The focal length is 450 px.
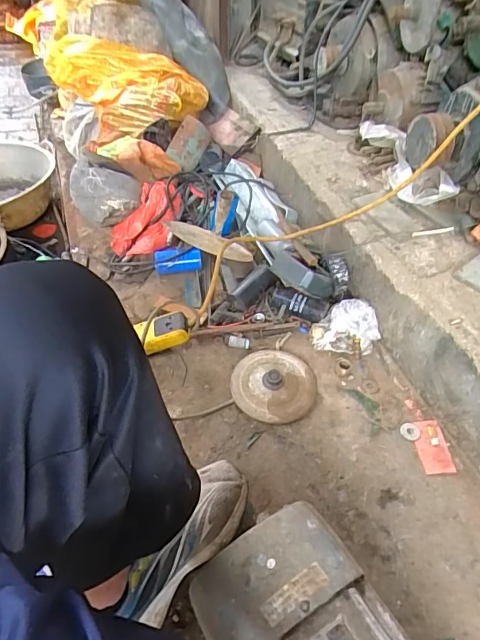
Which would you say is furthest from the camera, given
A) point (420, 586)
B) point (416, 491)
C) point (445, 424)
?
point (445, 424)

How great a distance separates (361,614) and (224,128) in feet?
4.07

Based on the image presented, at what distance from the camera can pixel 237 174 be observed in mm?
1144

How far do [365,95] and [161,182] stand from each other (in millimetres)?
556

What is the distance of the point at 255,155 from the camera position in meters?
1.19

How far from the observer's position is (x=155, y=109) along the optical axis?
1201 mm

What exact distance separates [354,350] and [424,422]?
179 millimetres

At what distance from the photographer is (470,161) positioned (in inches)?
31.89

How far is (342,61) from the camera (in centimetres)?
106.4

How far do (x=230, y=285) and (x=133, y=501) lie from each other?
636mm

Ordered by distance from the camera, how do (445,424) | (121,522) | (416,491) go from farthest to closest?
(445,424)
(416,491)
(121,522)

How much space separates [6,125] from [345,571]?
2.39 meters

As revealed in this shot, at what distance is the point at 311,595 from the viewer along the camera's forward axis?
0.42 metres

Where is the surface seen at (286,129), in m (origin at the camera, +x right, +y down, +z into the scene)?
(0.121, -0.496, 1.163)

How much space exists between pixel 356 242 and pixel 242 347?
30.2cm

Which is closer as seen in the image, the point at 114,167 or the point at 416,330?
the point at 416,330

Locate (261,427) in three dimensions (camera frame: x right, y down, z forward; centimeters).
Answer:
(3.6, 17.9, 74.3)

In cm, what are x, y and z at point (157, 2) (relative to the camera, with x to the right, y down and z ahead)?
(-23.6, -91.0, 128.4)

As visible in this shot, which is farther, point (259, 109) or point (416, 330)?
point (259, 109)

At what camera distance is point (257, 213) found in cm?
108.4

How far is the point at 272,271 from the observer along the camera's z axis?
0.89 meters

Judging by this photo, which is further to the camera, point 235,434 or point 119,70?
point 119,70

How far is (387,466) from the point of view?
69.8cm
